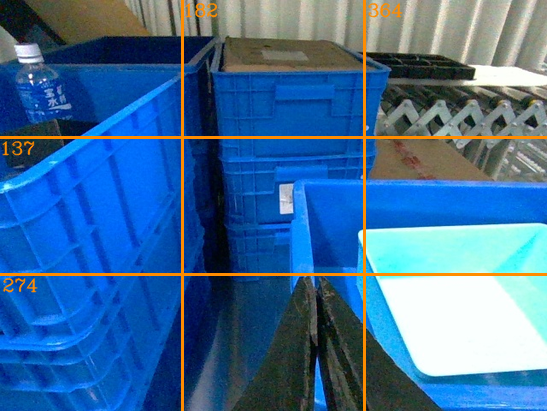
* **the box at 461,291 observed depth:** 56.8cm
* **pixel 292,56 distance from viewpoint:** 74.7cm
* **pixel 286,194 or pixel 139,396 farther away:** Pixel 286,194
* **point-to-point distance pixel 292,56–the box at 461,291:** 56.9cm
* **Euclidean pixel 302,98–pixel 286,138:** 8.0cm
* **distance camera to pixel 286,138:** 65.0cm
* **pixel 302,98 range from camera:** 60.5cm
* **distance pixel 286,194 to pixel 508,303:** 42.7cm
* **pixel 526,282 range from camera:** 57.2cm
